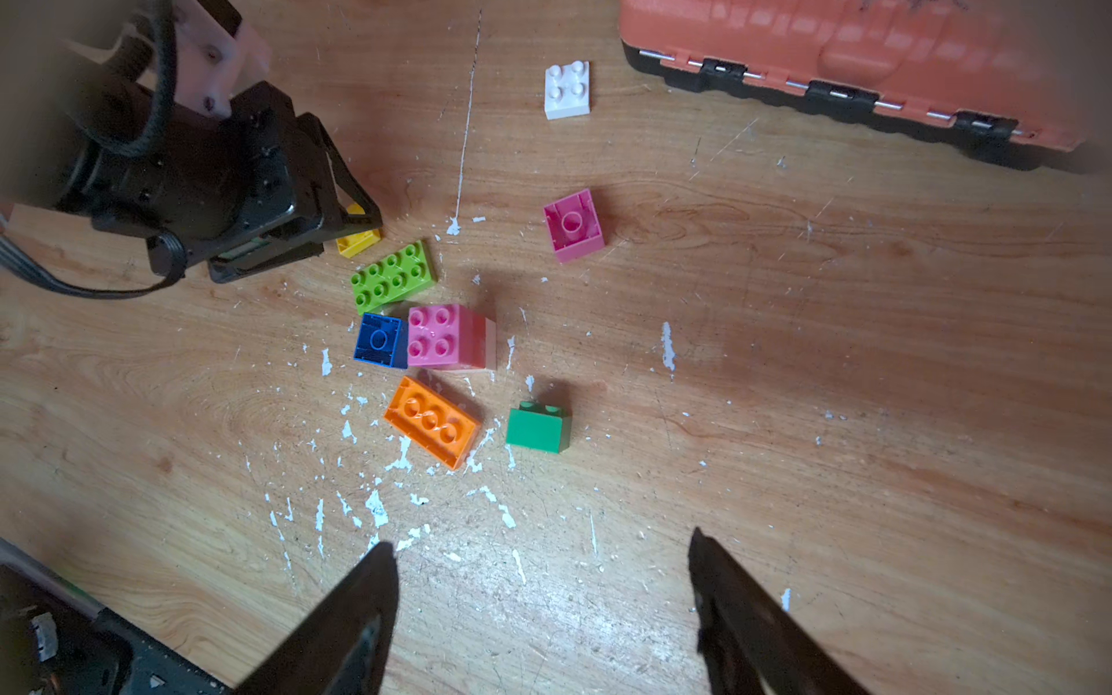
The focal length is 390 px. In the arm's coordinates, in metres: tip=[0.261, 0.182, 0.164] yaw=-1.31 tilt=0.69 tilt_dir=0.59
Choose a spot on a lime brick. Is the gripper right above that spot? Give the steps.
Lime brick: pixel (393, 275)
Going straight down, the gripper lands at: (609, 474)
Gap right in the image ≈ -0.156 m
Gap up in the image ≈ 0.128 m
Image right, in the arm's axes = (cos(yaw), sin(yaw)) = (cos(-1.31), sin(-1.31)) = (0.258, -0.966)
Image up, in the arm's axes = (-sin(yaw), cos(yaw)) = (0.966, 0.258)
Move = gap right × image right + gap up × image up = -0.156 × (0.258, -0.966) + 0.128 × (0.966, 0.258) = (0.083, 0.184) m
Goal = tip + move = (0.261, 0.182) + (0.083, 0.184) = (0.344, 0.366) m
Distance to move = √(0.083² + 0.184²) = 0.202 m
Lined up (within 0.02 m)? 0.202 ≥ 0.02, so no
